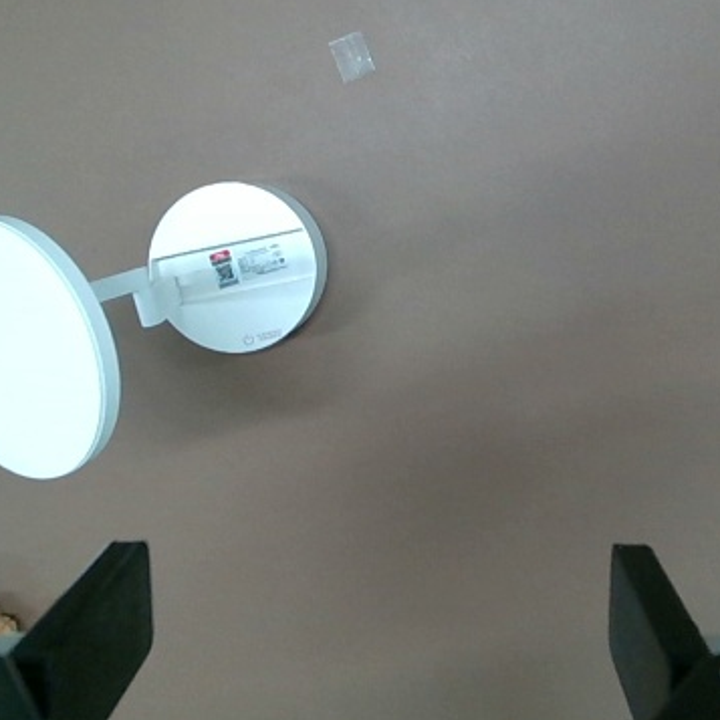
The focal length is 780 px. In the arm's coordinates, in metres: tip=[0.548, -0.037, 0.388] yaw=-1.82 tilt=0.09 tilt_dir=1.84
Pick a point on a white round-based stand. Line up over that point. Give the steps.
White round-based stand: at (15, 333)
Where the gripper would land: (460, 281)
Offset right in the image ≈ -0.178 m
Offset up in the image ≈ 0.017 m, after correcting for the viewing angle (in raw pixels, the point is below the landing spot)
Image right, in the arm's axes = (cos(yaw), sin(yaw)) = (cos(-1.82), sin(-1.82)) = (-0.247, -0.969)
Image up, in the arm's axes = (-sin(yaw), cos(yaw)) = (0.969, -0.247)
Move = offset right × image right + offset up × image up = -0.178 × (-0.247, -0.969) + 0.017 × (0.969, -0.247) = (0.060, 0.168) m
Target = tip + move = (0.548, -0.037) + (0.060, 0.168) = (0.608, 0.131) m
Length of the move = √(0.060² + 0.168²) = 0.178 m
Lined up before moving (within 0.02 m)? 0.178 ≥ 0.02, so no
